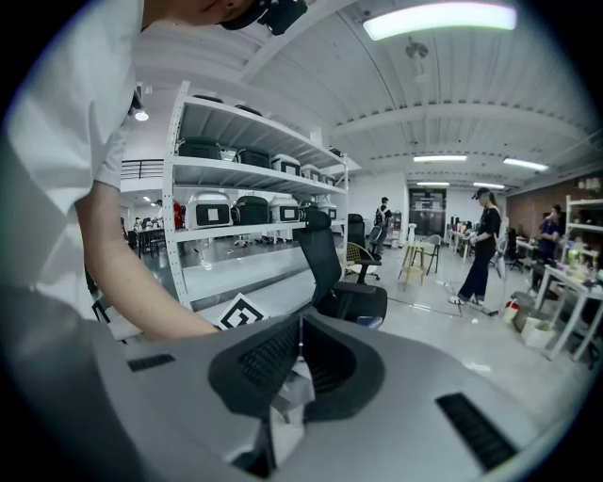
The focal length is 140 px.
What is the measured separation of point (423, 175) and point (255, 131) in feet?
18.778

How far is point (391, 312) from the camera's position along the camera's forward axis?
144.9cm

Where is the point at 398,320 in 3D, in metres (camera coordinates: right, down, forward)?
(1.066, 0.881, 1.298)

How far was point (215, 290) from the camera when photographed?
2.648ft

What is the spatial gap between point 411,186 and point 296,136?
5.396 metres

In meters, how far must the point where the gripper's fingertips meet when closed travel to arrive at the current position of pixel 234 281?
0.968

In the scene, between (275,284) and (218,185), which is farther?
(275,284)

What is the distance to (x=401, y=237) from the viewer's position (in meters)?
4.450

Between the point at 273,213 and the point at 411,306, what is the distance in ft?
6.603

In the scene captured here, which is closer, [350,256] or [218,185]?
[218,185]

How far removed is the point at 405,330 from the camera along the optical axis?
1.133 metres

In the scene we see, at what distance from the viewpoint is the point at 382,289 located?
3.837 feet

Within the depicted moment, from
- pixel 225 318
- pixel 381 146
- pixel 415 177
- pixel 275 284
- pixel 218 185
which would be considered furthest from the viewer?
pixel 415 177

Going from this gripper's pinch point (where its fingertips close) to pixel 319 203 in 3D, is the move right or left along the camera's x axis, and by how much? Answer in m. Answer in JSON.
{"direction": "right", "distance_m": 0.234}

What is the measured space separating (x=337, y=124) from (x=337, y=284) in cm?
296.6

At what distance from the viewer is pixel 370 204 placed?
4925 millimetres

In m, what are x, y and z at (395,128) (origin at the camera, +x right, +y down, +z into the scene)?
(1.806, -2.222, 2.043)

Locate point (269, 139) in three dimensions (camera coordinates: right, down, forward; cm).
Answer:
(-31.9, -99.7, 119.1)

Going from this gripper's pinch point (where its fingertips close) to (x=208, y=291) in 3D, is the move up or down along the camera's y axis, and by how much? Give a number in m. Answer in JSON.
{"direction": "down", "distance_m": 0.260}

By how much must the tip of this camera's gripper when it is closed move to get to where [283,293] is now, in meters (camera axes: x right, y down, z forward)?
(-0.229, 0.565, 1.540)

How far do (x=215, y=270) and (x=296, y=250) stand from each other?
999 millimetres

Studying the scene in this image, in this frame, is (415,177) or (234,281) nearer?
(234,281)

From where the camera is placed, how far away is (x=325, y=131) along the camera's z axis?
2187mm

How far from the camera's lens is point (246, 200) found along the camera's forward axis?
1.086 metres

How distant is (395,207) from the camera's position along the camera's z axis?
14.409 ft

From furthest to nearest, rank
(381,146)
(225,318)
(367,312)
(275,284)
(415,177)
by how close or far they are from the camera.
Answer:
(415,177)
(381,146)
(275,284)
(367,312)
(225,318)

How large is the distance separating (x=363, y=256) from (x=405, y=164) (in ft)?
12.212
